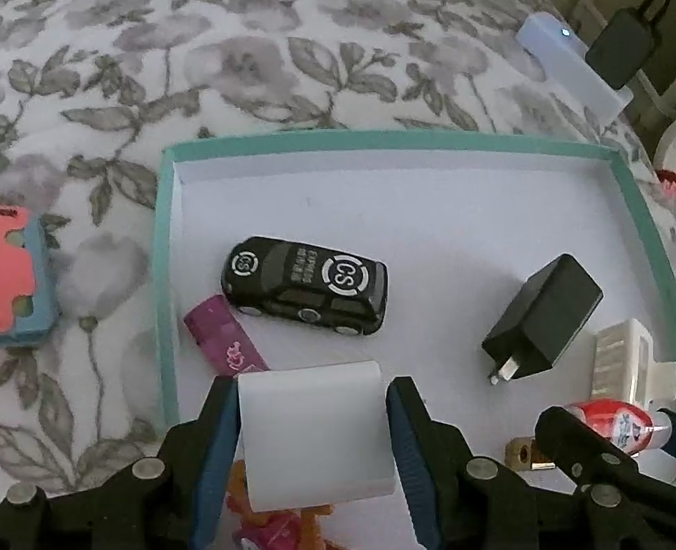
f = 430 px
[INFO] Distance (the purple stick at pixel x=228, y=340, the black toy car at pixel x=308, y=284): 42 millimetres
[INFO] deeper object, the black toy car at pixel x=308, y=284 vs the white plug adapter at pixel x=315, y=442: The black toy car
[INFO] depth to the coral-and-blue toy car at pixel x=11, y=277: 154 millimetres
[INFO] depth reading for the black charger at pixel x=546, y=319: 172 millimetres
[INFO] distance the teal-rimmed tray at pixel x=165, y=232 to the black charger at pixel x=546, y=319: 169 millimetres
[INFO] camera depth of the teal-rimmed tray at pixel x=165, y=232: 173 millimetres
